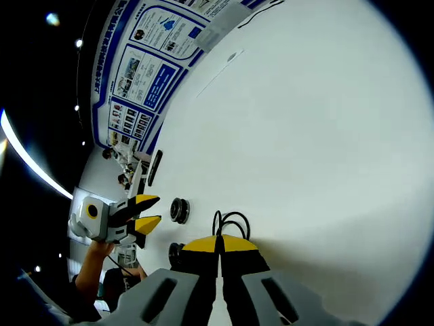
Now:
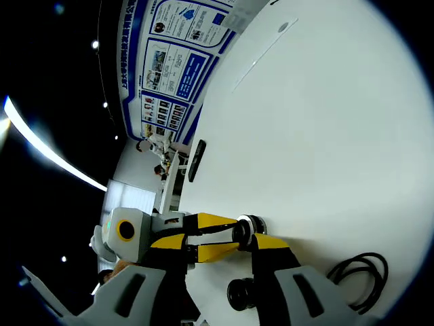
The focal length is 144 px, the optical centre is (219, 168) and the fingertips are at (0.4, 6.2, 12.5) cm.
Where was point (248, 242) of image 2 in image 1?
[176, 215]
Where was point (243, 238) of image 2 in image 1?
[174, 213]
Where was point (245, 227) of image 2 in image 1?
[175, 206]
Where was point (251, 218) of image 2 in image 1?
[180, 199]
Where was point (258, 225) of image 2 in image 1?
[184, 204]
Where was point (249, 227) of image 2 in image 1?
[177, 206]
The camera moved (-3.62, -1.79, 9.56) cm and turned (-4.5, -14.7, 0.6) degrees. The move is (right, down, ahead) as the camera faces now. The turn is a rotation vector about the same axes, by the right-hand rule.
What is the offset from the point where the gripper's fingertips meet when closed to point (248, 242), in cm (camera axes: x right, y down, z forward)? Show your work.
Same point in image 1: (176, 215)
Lens distortion: too large to triangulate
Depth by eye ≈ 13.1 cm
Right of the camera ≈ 2.9 cm
Down from the camera ≈ 7.5 cm
Offset = (right, down, depth) - fingertips = (2.9, 7.5, 13.1) - (0.4, 6.2, 12.5) = (2.5, 1.3, 0.6) cm
Between the fingers? maybe
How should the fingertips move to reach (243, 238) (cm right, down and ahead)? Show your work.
Same point in image 1: (174, 213)
Lens distortion: small
With the camera's turn undone = (174, 213) rotated by (4.5, 14.7, -0.6) degrees = (213, 199)
Disparity in y = 199 - 238 = -39 px
Pixels from centre = 199 - 168 = 31 px
Depth = (focal length * move down - pixels from centre * move ahead) / disparity = (144 * (-1.79) - 31 * 9.56) / (-39) = (-257.76 - 296.36) / (-39) = -554.12 / (-39) = 14.2 cm
Right of the camera ≈ 2.5 cm
Down from the camera ≈ 7.7 cm
Offset = (right, down, depth) - fingertips = (2.5, 7.7, 14.2) - (0.4, 6.2, 12.5) = (2.1, 1.5, 1.7) cm
Between the fingers? no
